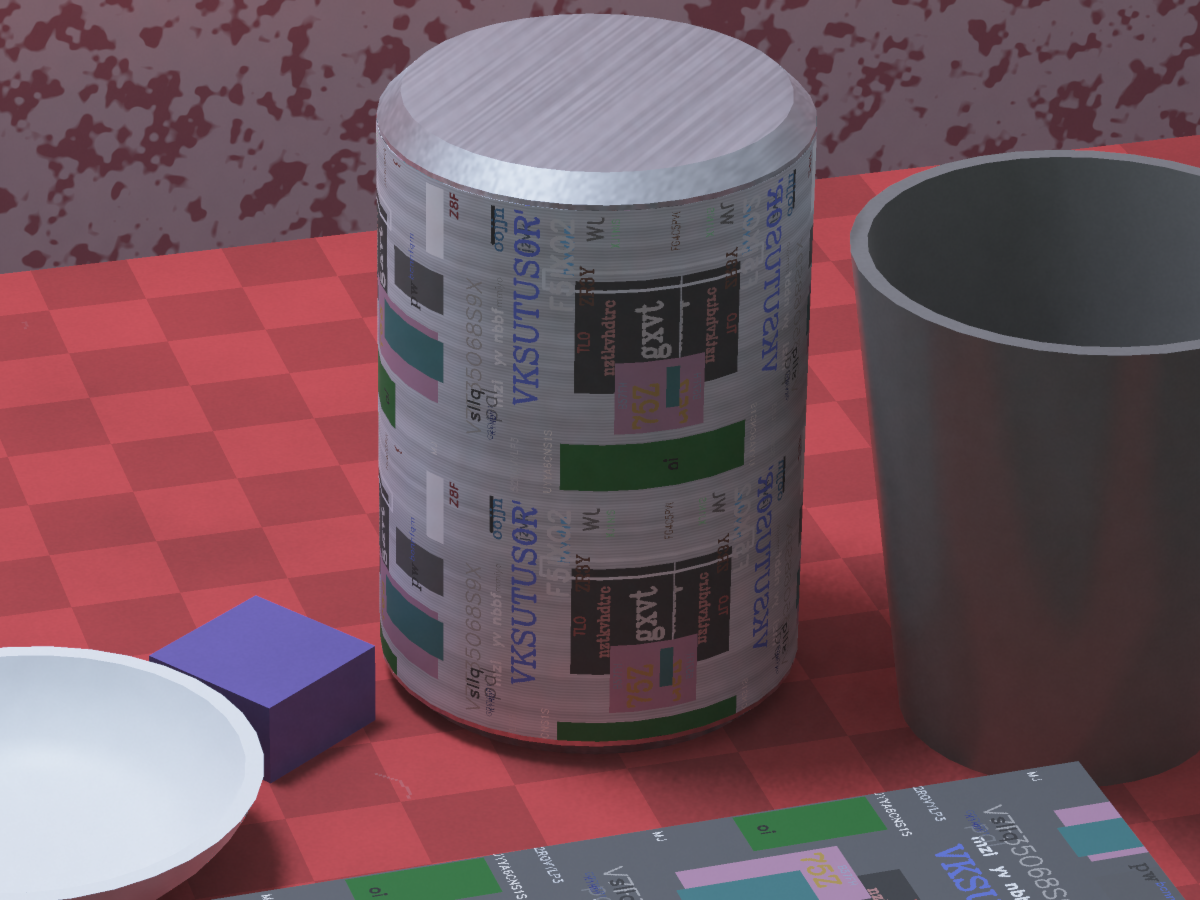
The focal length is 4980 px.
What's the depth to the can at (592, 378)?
around 819 millimeters
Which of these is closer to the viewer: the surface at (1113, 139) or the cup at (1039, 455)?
the cup at (1039, 455)
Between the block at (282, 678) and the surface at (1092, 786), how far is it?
around 144 millimeters
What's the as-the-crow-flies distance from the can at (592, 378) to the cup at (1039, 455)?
around 74 millimeters
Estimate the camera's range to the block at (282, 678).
around 849 millimeters
